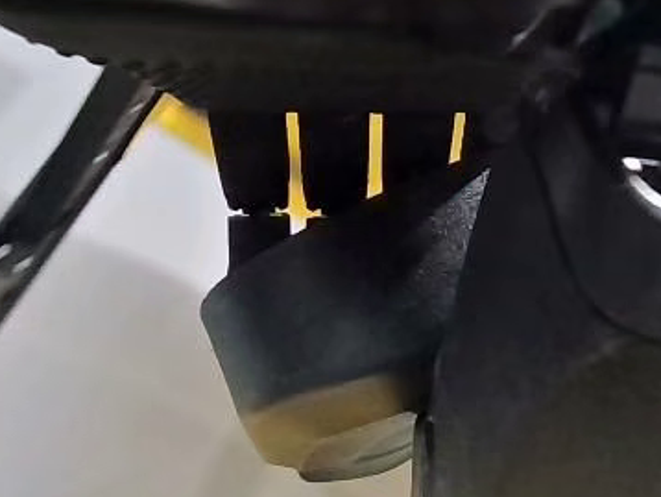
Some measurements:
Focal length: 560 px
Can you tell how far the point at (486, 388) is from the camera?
Roughly 7.4 centimetres from the viewpoint.
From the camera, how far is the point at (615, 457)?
Close to 6.8 centimetres.
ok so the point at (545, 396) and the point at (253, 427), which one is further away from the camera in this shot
The point at (253, 427) is further away.
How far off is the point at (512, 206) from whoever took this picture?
It's roughly 6.8 centimetres from the lens.
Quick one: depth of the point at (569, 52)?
I'd estimate 5.9 centimetres.
